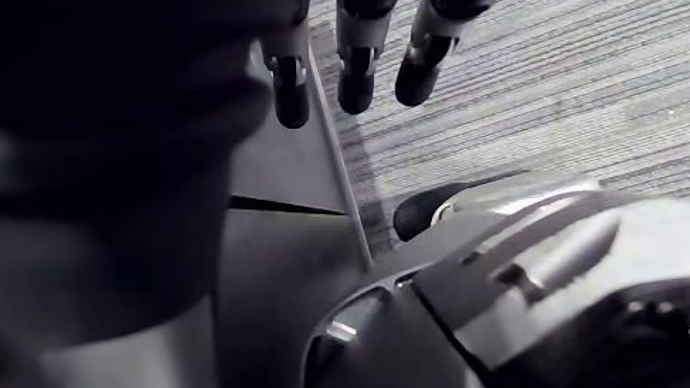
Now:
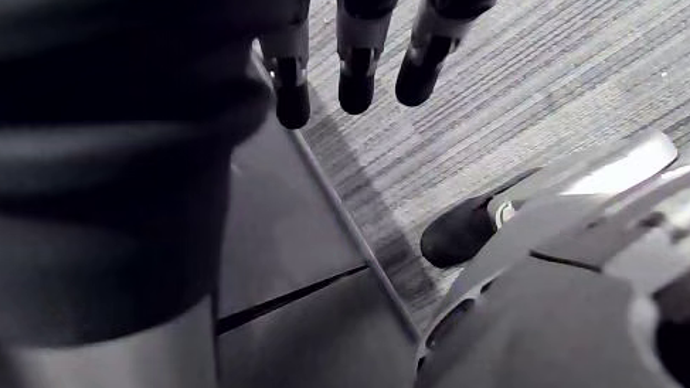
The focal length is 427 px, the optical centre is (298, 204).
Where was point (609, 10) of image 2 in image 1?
[641, 35]
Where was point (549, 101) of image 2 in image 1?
[557, 108]
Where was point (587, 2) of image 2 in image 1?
[623, 20]
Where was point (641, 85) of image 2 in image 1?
[646, 117]
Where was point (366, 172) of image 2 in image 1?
[361, 130]
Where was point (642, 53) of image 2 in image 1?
[658, 85]
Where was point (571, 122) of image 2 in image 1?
[571, 135]
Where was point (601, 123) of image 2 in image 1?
[598, 143]
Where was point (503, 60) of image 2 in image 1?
[527, 55]
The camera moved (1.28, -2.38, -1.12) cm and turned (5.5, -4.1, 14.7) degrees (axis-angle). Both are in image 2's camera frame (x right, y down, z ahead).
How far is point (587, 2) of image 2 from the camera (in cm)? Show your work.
In image 1: (623, 20)
Lens distortion: small
Corrected for the turn = (623, 20) rotated by (-5.5, 4.1, -14.7) degrees = (603, -22)
Shift in y = -22 - 2 = -24 px
Pixels from centre = -22 - 204 = -226 px
Depth = (focal length × move down - pixels from centre × move ahead) / shift = (427 × (-2.38) - (-226) × (-1.12)) / (-24) = (-1016.26 - 253.12) / (-24) = -1269.38 / (-24) = 52.9 cm
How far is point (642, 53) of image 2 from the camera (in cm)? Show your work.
In image 1: (658, 85)
Lens distortion: small
Corrected for the turn = (658, 85) rotated by (-5.5, 4.1, -14.7) degrees = (661, 29)
Shift in y = 29 - 53 = -24 px
Pixels from centre = 29 - 204 = -175 px
Depth = (focal length × move down - pixels from centre × move ahead) / shift = (427 × (-2.38) - (-175) × (-1.12)) / (-24) = (-1016.26 - 196) / (-24) = -1212.26 / (-24) = 50.5 cm
